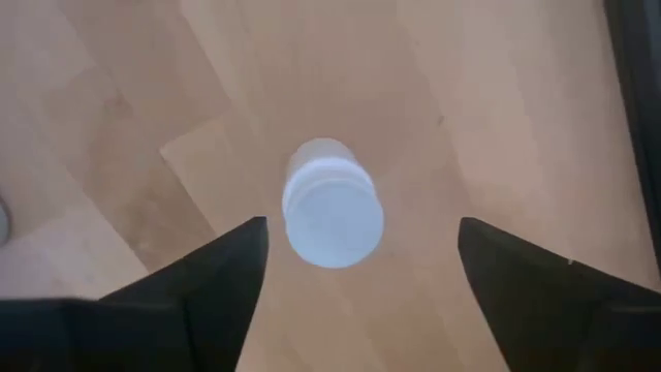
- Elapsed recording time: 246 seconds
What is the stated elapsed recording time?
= The stated elapsed recording time is 246 seconds.
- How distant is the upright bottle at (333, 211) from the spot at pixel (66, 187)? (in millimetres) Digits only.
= 157
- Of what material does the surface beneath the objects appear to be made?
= Wood or wood-effect laminate
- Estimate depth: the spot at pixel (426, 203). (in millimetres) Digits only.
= 197
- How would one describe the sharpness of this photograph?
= Somewhat soft and slightly blurry
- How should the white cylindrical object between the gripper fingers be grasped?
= Gently, by its opposite sides
